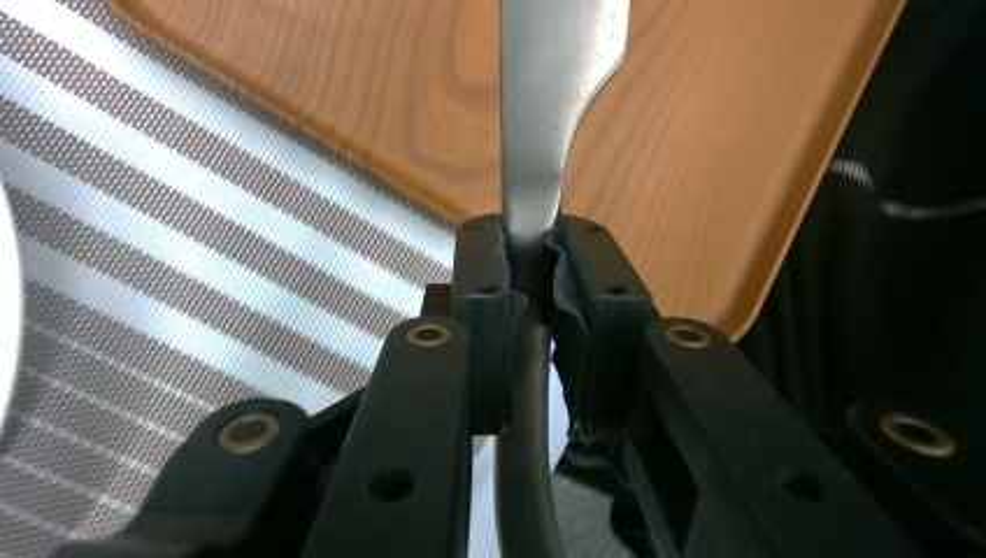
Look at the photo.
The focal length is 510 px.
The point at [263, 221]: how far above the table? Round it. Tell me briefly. It's 0.00 m up.
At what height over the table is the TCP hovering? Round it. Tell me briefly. The tips are 0.08 m up.
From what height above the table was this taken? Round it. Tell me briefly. The camera is at 0.19 m.
